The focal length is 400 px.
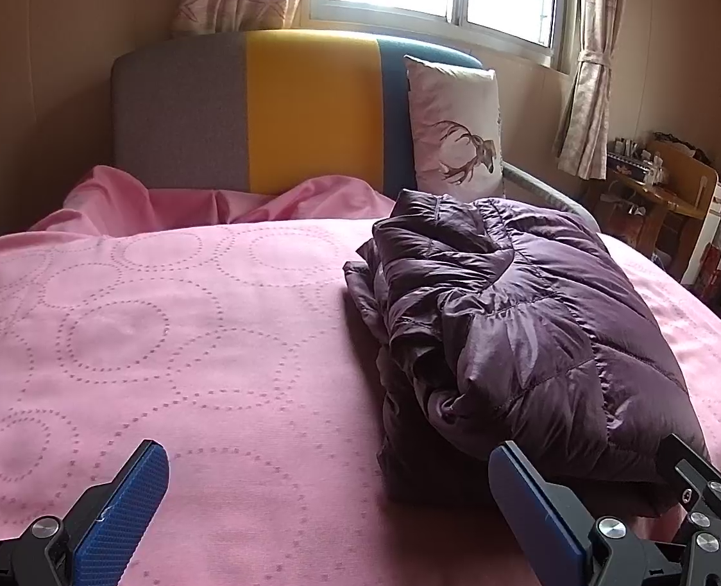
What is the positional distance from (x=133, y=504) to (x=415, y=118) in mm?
1157

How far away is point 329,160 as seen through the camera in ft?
3.555

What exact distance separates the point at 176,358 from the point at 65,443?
11.5 centimetres

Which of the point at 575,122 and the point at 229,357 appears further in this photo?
the point at 575,122

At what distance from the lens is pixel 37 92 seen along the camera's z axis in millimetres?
894

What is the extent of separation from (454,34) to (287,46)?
782 mm

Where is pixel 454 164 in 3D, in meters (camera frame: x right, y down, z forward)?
(0.268, -0.366, 1.064)

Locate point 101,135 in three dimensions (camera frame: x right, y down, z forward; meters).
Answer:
(-0.849, -0.558, 1.045)

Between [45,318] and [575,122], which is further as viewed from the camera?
[575,122]

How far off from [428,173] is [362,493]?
40.05 inches

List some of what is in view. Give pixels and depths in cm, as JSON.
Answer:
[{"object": "bare pink cover", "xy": [86, 344], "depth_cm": 28.7}]

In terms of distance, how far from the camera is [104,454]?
20.1 cm

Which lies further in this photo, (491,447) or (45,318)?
(45,318)

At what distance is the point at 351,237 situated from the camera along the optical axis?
509 millimetres

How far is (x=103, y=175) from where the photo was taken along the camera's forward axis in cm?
79.8

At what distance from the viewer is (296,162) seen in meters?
1.057

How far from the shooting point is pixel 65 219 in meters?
0.615

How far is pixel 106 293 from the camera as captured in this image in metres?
0.354
